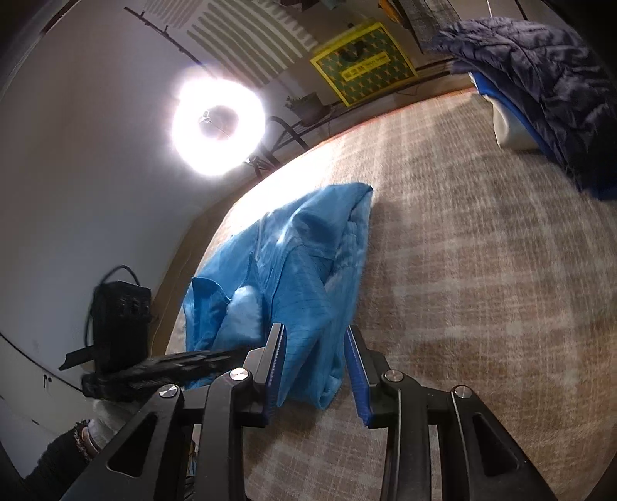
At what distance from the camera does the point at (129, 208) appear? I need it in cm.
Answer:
191.8
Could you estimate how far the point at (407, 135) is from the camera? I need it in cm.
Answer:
31.5
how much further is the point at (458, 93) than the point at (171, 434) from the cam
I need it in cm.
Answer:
24.0
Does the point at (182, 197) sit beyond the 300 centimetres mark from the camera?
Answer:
Nope
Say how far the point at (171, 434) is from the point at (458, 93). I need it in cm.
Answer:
54.7
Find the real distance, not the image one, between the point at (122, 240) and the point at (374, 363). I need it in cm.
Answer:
274.6
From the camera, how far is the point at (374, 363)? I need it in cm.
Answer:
8.6
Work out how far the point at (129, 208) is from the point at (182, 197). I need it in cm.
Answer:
67.0
